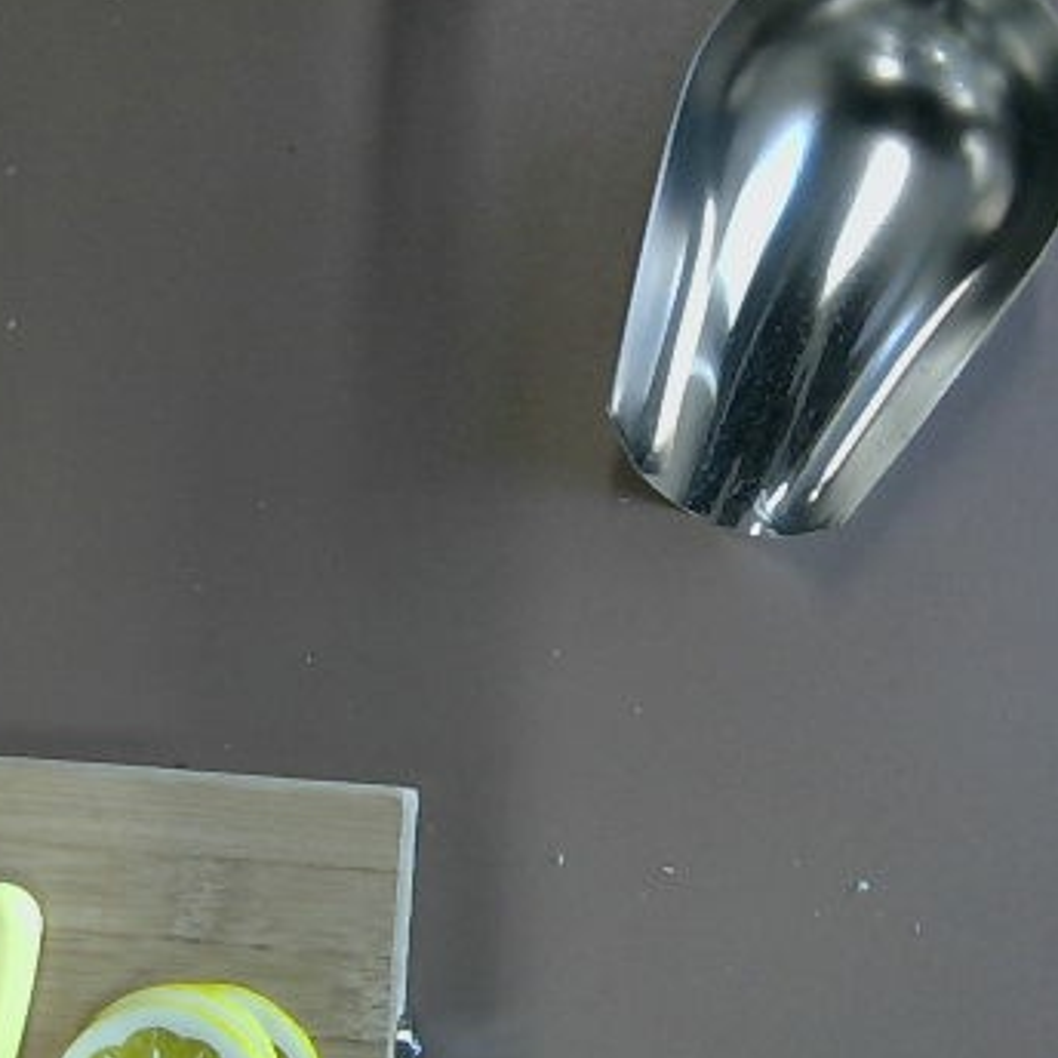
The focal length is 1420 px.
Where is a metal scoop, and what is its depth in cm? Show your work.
Pixel: (871, 161)
Edges: (668, 138), (1038, 255)
Size in pixels = √((1038 − 668)² + (255 − 138)²) = 388 px
Real size ≈ 9.4 cm
Depth = focal length × real size / size in pixels = 1420 × 9.4 / 388 = 34.4 cm
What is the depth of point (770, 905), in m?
0.379
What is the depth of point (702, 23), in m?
0.383
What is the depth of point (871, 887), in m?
0.378
